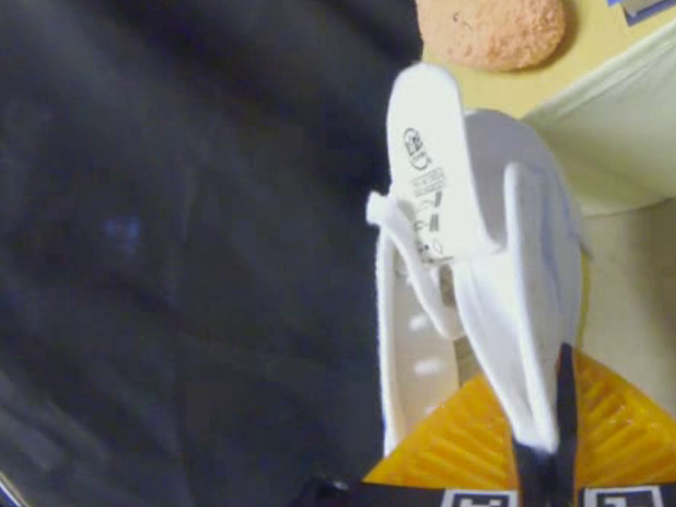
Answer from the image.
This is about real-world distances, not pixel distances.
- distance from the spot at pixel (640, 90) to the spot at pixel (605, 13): 26.0 cm
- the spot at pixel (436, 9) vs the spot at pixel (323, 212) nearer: the spot at pixel (436, 9)
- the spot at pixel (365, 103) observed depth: 72.2 cm
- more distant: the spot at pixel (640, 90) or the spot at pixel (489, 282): the spot at pixel (640, 90)
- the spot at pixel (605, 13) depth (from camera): 32.7 cm
